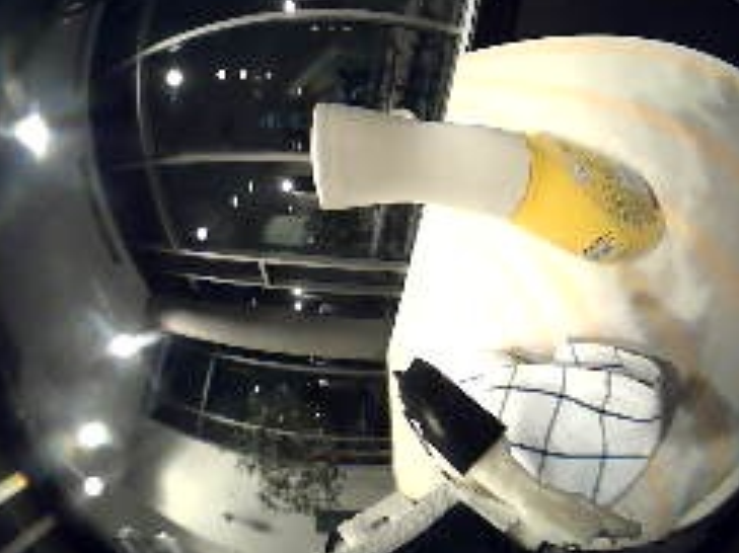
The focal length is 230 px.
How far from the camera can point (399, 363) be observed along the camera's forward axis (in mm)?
1299

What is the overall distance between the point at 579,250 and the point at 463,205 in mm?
80

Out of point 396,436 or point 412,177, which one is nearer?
point 412,177

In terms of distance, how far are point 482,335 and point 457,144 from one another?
39.5cm

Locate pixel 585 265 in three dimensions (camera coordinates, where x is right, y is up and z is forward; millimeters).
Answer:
(220, 4, 175)

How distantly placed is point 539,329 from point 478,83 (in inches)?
22.06

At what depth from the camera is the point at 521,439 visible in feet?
0.514

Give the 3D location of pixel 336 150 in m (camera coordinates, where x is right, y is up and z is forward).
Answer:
(-0.015, 0.051, 0.085)

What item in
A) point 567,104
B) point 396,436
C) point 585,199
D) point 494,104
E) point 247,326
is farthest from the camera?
point 247,326

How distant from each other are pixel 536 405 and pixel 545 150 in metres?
0.220

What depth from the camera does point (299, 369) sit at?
3.487m

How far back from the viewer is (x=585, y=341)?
0.558 feet

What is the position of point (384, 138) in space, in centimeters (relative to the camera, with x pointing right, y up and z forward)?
(0.5, 5.9, 8.7)

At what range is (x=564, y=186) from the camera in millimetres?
84

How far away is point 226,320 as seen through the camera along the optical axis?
2821 mm

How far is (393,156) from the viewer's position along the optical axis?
0.090 m

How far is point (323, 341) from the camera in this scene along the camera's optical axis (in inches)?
112.19

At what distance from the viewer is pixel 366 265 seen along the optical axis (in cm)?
277.4

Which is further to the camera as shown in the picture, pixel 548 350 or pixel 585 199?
pixel 548 350

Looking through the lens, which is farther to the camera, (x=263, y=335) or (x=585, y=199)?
(x=263, y=335)

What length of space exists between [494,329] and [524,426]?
21.7 centimetres

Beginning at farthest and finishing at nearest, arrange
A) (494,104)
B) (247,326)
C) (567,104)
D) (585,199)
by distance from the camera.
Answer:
(247,326)
(494,104)
(567,104)
(585,199)

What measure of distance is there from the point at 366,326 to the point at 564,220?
2875 millimetres
